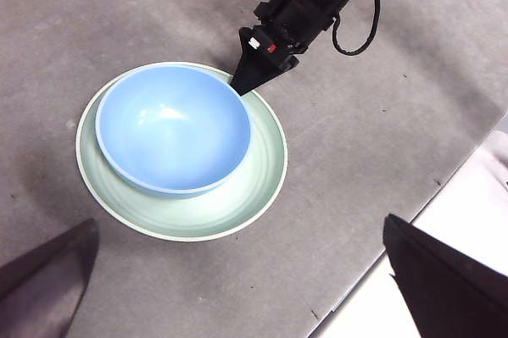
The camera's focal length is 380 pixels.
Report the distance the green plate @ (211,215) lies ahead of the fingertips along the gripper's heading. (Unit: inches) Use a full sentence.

In the gripper's forward direction, the gap from the tips to the green plate @ (211,215) measures 8.0 in.

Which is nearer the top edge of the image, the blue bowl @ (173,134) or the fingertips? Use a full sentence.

The blue bowl @ (173,134) is closer to the top edge than the fingertips.

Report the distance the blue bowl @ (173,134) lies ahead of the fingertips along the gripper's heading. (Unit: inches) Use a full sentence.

In the gripper's forward direction, the gap from the tips to the blue bowl @ (173,134) measures 10.6 in.

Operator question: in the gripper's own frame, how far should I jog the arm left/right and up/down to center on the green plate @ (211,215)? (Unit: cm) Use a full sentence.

Aligning the claw with the green plate @ (211,215) in gripper coordinates takes 3.0 cm left and 12.5 cm down.

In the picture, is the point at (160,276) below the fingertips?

Yes.

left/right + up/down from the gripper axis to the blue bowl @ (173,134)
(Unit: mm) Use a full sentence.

The sideways and vertical offset from the gripper's axis to the blue bowl @ (173,134) is 73 mm left and 68 mm down.

